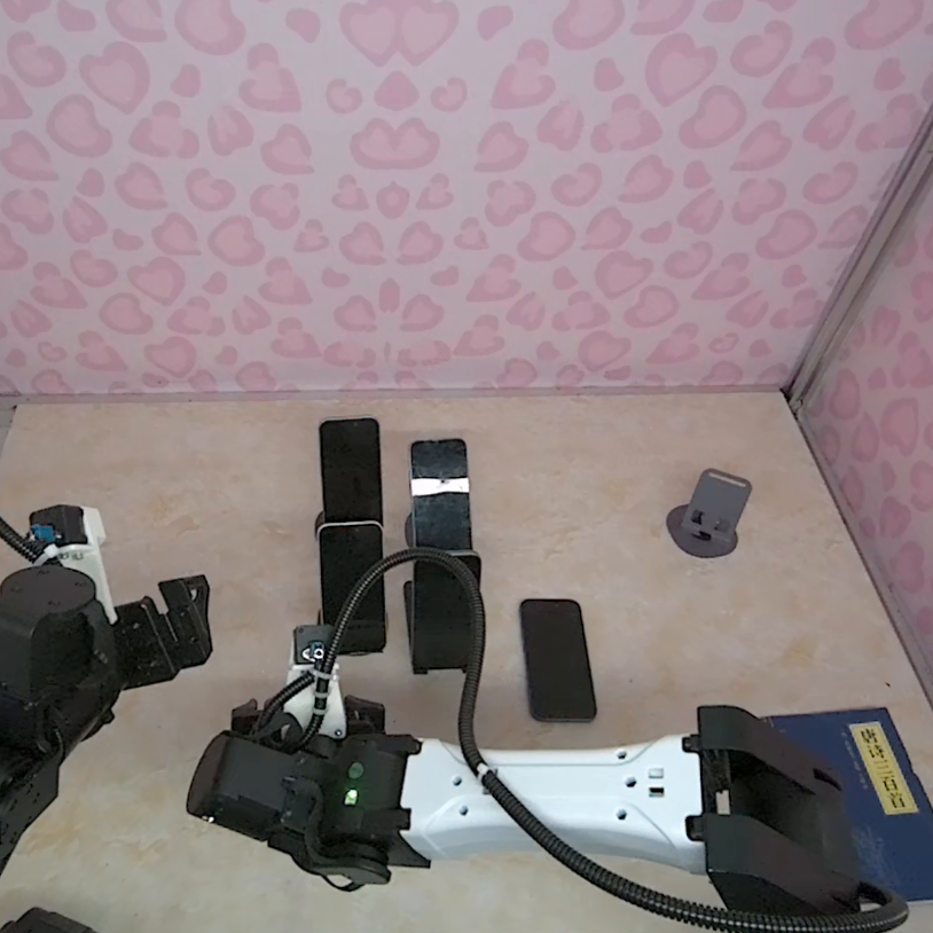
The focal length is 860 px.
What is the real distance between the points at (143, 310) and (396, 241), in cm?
34.8
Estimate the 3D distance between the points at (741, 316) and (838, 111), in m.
0.291
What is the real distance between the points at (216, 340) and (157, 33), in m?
0.407
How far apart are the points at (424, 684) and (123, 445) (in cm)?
54.0
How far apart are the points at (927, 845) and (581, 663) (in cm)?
35.6
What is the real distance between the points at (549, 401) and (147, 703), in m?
0.688
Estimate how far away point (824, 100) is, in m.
0.943
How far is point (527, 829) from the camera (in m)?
0.473
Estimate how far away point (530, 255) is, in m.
1.095
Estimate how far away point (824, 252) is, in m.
1.090
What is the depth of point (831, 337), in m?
1.181
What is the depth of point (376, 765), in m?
0.559
